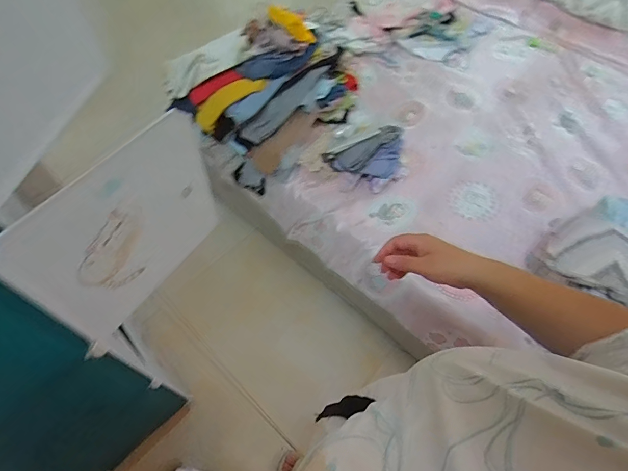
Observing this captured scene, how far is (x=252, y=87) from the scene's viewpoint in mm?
1157

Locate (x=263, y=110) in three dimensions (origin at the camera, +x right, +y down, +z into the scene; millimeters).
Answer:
(-168, -413, 1210)

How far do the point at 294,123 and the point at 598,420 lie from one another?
118.8cm

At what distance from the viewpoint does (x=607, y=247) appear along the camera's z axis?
938 mm

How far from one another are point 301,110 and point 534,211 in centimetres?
97.5

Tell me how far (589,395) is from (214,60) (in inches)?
49.52

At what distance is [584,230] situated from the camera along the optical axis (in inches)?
37.33

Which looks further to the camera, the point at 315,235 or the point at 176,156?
the point at 315,235

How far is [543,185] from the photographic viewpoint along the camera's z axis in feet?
4.86

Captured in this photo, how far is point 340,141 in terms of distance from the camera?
52.70 inches

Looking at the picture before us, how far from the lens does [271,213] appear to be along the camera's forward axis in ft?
4.45

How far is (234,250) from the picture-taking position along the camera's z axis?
56.93 inches

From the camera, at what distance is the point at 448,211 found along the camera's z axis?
1.34 meters

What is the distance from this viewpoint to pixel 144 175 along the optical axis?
24.16 inches

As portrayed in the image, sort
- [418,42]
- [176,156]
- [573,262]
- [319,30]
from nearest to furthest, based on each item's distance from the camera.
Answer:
[176,156] → [573,262] → [319,30] → [418,42]

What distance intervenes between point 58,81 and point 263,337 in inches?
43.41

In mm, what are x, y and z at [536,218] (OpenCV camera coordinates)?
(849, -63, 1391)

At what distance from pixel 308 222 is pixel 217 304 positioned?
49.4 centimetres

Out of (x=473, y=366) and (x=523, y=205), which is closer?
(x=473, y=366)

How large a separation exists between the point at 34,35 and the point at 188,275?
41.91 inches

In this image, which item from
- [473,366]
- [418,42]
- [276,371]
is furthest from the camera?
[418,42]

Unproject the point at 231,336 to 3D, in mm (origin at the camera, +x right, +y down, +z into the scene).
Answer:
(-317, 387, 1395)

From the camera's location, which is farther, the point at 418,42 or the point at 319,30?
the point at 418,42
